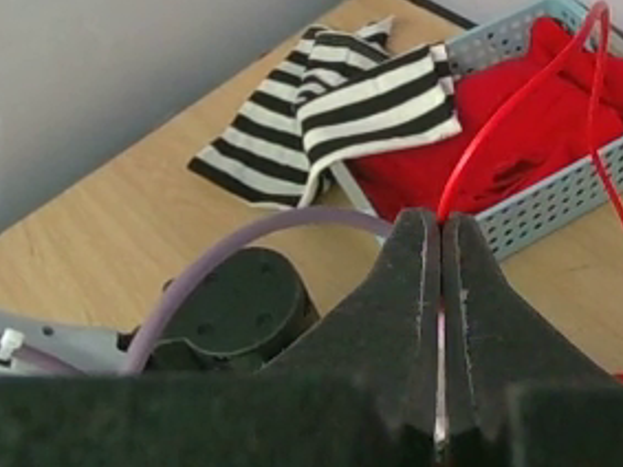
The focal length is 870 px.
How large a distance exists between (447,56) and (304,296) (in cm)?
49.3

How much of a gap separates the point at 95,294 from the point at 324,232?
22.1cm

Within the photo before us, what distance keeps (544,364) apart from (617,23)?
78.7 centimetres

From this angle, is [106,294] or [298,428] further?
[106,294]

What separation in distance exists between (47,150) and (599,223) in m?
0.60

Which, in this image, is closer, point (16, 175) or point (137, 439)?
point (137, 439)

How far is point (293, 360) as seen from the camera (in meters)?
0.09

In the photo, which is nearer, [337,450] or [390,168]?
[337,450]

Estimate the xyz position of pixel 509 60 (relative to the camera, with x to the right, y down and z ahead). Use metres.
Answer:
(0.199, -0.174, 0.846)

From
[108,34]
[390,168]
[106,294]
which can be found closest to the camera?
[390,168]

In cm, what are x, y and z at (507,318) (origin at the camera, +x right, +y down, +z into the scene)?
(2.2, 0.9, 9.6)

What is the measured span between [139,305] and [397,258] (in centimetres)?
74.5

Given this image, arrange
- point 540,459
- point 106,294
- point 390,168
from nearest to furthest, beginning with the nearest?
1. point 540,459
2. point 390,168
3. point 106,294

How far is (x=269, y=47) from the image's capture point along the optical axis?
3.644 feet

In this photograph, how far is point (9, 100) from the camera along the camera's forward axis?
94.1cm

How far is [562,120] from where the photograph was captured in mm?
748

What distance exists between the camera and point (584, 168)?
70.1cm

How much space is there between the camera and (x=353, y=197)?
744mm

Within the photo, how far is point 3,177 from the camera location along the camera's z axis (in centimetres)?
98.3

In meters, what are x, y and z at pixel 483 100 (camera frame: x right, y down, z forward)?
(0.162, -0.126, 0.801)

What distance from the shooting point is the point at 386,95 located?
0.80 meters

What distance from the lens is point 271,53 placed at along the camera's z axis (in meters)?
1.03

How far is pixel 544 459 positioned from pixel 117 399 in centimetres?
1.7
